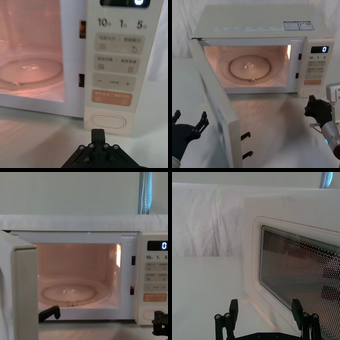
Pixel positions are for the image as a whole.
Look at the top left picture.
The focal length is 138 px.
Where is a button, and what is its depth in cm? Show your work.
Location: (107, 121)
Edges: (91, 119), (125, 123)
Apparent size = √((125 − 91)² + (123 − 119)²) = 34 px
True size ≈ 5.5 cm
Depth = focal length × true size / apparent size = 138 × 5.5 / 34 = 22.3 cm
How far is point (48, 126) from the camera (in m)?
0.265
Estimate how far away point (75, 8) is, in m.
0.156
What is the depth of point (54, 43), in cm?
48.7
